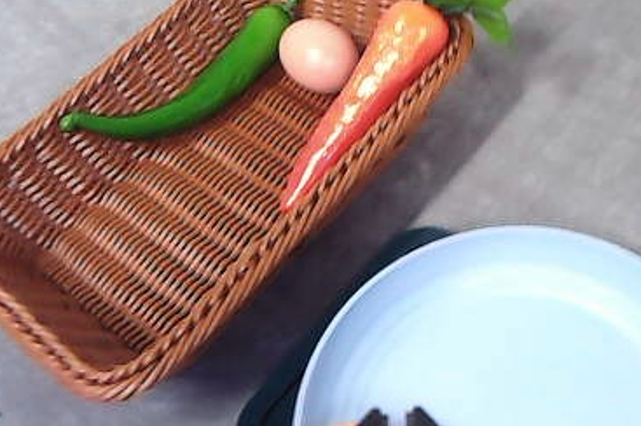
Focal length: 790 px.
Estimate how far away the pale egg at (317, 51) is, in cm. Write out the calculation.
Physical span ≈ 4.2 cm
Edge pixels: (299, 85), (333, 24)
Span in pixels = √((333 − 299)² + (85 − 24)²) = 70 px
Depth = focal length × physical span / span in pixels = 790 × 4.2 / 70 = 47.4 cm
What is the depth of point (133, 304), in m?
0.443
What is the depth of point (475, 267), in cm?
40.7
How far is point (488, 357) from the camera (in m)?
0.393
